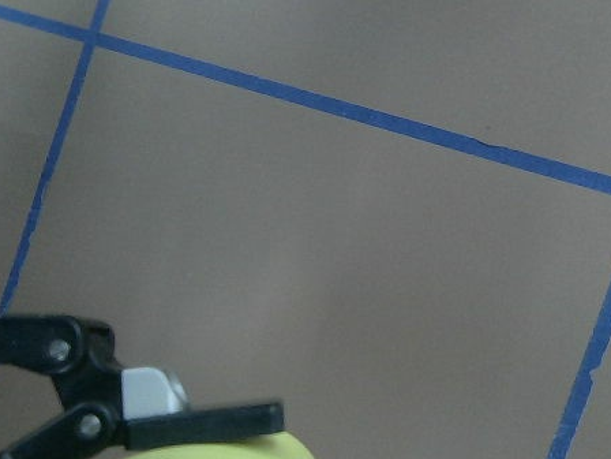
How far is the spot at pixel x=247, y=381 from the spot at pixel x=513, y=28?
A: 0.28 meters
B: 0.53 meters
A
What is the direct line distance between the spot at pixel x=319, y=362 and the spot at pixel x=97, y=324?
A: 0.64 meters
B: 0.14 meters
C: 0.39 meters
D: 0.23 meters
D
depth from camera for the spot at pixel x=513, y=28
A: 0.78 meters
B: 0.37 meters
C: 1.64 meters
B
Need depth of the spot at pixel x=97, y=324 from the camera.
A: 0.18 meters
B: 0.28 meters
A
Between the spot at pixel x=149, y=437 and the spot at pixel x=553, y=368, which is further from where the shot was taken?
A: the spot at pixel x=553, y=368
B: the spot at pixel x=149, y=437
A
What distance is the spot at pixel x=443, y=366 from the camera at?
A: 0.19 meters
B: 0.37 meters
B
